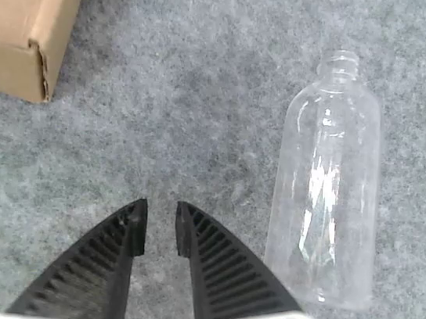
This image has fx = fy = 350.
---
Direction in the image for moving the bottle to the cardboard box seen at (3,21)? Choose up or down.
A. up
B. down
A.
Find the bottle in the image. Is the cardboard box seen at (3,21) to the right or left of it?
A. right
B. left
B.
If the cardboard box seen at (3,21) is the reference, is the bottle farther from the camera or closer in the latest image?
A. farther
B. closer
A.
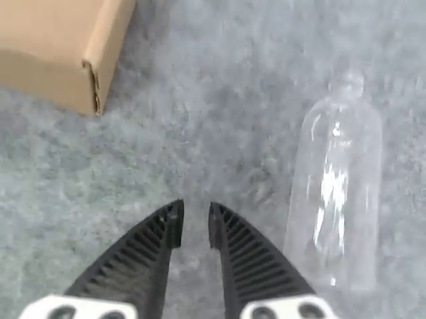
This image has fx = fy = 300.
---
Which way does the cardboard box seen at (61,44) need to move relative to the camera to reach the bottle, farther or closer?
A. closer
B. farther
B.
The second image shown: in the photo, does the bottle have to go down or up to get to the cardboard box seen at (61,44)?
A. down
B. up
B.
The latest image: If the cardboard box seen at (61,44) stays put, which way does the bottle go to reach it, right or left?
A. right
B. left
B.
